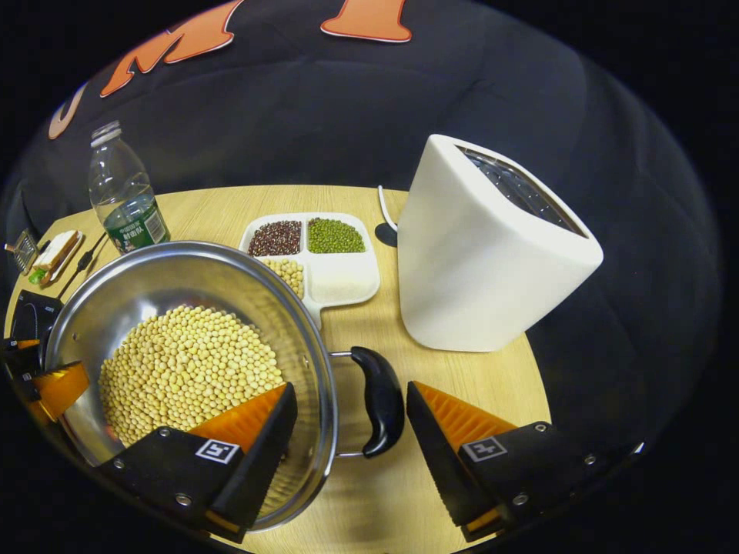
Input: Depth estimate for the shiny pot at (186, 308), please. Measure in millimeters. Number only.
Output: 171
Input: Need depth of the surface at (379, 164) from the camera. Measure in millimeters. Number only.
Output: 427
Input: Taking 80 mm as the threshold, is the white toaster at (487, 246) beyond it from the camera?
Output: yes
